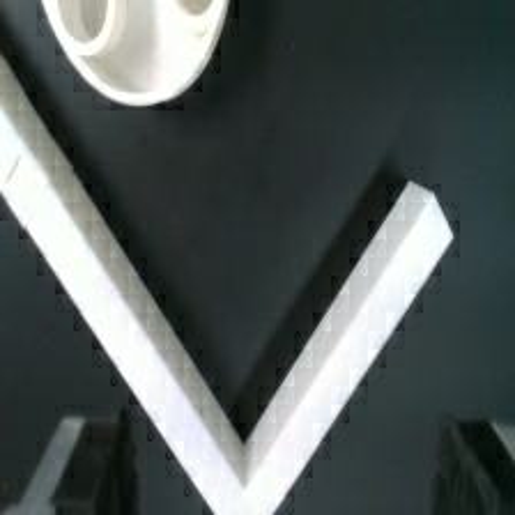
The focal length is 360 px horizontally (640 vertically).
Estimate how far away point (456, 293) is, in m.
0.253
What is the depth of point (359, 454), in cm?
26.4
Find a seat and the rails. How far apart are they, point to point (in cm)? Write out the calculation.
Seat: at (143, 42), depth ≈ 20.8 cm
Rails: at (191, 403), depth ≈ 21.7 cm
Offset across the image ≈ 12.1 cm
Depth offset = 21.7 - 20.8 = 0.9 cm
Distance = sqrt(offset across the image^2 + depth offset^2) = sqrt(12.1^2 + 0.9^2) = 12.1 cm
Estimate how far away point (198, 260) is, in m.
0.236
